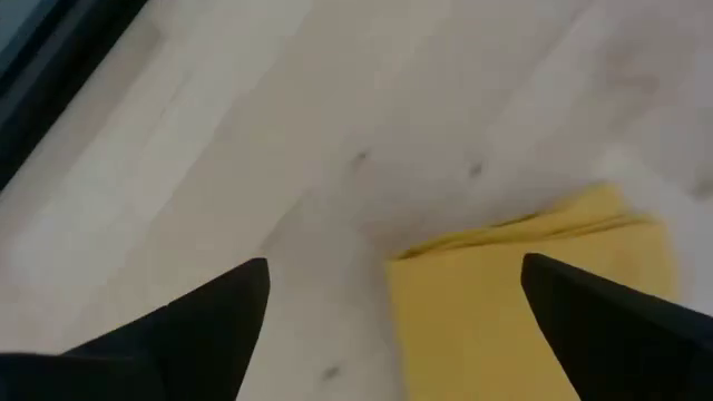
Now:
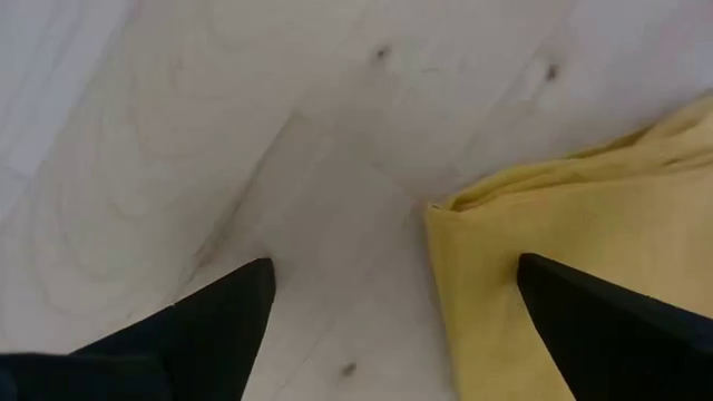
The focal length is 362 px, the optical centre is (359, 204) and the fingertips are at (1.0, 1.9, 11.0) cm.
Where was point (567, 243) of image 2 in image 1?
[484, 285]
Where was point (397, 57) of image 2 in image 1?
[372, 158]
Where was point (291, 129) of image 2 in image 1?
[296, 208]
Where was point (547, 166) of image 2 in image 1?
[473, 231]
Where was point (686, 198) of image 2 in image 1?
[572, 258]
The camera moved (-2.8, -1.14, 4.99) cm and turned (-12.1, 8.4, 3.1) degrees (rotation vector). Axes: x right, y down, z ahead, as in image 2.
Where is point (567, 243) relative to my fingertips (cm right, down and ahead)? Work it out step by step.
In image 1: (484, 285)
Lens distortion: small
With the camera's turn undone = (484, 285) rotated by (12.1, -8.4, -3.1) degrees = (427, 201)
Parallax in x = 427 − 567 = -140 px
Pixels from centre = 427 − 359 = 68 px
Depth = (focal length × move right − pixels from centre × move ahead) ÷ parallax = (362 × (-2.8) − 68 × 4.99) ÷ (-140) = (-1013.6 − 339.32) ÷ (-140) = -1352.92 ÷ (-140) = 9.7 cm
Right of the camera = (x − centre x) × depth ÷ focal length = (567 − 359) × 9.7 ÷ 362 = 5.6 cm
Down from the camera = (y − centre y) × depth ÷ focal length = (243 − 204) × 9.7 ÷ 362 = 1.0 cm
Offset = (right, down, depth) − fingertips = (5.6, 1.0, 9.7) − (1.0, 1.9, 11.0) = (4.6, -0.9, -1.3) cm
Is that point where the fingertips would close? maybe
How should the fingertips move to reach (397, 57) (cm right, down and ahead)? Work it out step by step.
In image 1: (372, 158)
Lens distortion: small
With the camera's turn undone = (372, 158) rotated by (12.1, -8.4, -3.1) degrees = (313, 77)
Parallax in x = 313 − 397 = -84 px
Pixels from centre = 313 − 359 = -46 px
Depth = (focal length × move right − pixels from centre × move ahead) ÷ parallax = (362 × (-2.8) − (-46) × 4.99) ÷ (-84) = (-1013.6 − (-229.54)) ÷ (-84) = -784.06 ÷ (-84) = 9.3 cm
Right of the camera = (x − centre x) × depth ÷ focal length = (397 − 359) × 9.3 ÷ 362 = 1.0 cm
Down from the camera = (y − centre y) × depth ÷ focal length = (57 − 204) × 9.3 ÷ 362 = -3.8 cm
Offset = (right, down, depth) − fingertips = (1.0, -3.8, 9.3) − (1.0, 1.9, 11.0) = (0.0, -5.7, -1.7) cm
Is that point where the fingertips would close? no
